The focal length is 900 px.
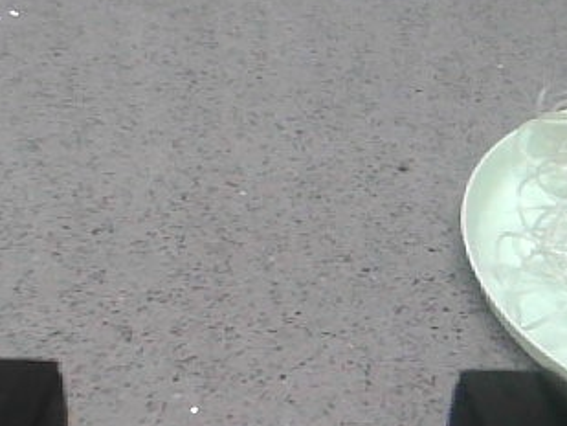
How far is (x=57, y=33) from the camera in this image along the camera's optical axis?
1.737 feet

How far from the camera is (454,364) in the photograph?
35.0cm

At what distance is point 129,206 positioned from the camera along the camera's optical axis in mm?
418

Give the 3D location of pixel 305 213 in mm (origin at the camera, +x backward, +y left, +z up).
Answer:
(-413, -10, 0)

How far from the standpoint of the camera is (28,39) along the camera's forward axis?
1.722 ft

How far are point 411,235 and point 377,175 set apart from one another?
43mm

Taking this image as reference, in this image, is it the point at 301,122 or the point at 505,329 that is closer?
the point at 505,329

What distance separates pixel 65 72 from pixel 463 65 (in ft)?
0.725

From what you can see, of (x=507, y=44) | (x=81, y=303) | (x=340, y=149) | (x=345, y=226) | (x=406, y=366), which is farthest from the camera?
(x=507, y=44)

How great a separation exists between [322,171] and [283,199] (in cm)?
2.7

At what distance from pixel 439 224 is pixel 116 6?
0.261 meters

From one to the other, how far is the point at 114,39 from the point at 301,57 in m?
0.111

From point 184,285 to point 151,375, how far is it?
0.156ft

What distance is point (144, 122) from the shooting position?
466mm

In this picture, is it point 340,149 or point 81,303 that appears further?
point 340,149

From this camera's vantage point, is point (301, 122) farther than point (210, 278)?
Yes

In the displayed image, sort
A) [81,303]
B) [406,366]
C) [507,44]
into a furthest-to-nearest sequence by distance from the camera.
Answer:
[507,44] > [81,303] > [406,366]

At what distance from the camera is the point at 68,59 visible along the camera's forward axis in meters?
0.509

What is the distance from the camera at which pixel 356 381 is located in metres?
0.345

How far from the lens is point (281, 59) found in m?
0.506

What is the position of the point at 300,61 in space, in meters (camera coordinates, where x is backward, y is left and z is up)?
(-0.504, -0.009, 0.085)

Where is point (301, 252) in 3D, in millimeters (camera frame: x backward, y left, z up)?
(-395, -8, -17)

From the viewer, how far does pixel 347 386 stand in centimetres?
34.3
